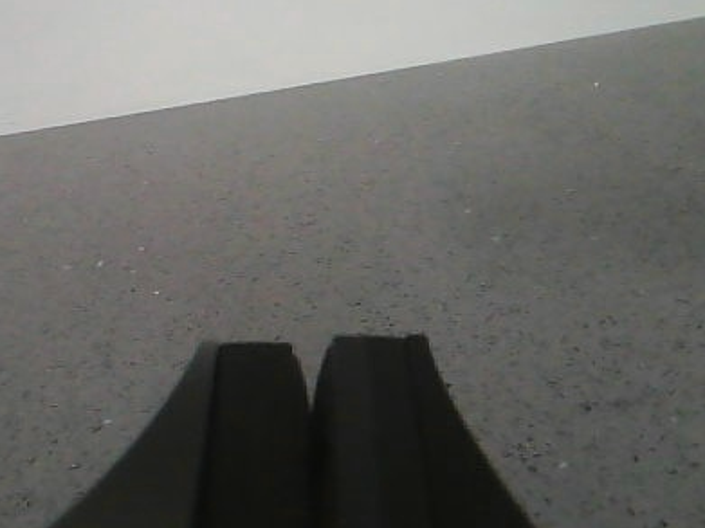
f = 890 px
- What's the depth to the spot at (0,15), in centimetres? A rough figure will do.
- Looks like 64 centimetres.
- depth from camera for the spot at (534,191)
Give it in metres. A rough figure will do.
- About 0.45 metres from the camera.
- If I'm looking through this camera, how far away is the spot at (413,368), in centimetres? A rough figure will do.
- Its depth is about 11 centimetres.
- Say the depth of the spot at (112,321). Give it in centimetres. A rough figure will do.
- Looks like 39 centimetres.
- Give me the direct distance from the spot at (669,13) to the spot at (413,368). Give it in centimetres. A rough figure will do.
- Roughly 67 centimetres.
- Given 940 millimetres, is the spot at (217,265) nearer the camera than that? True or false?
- true
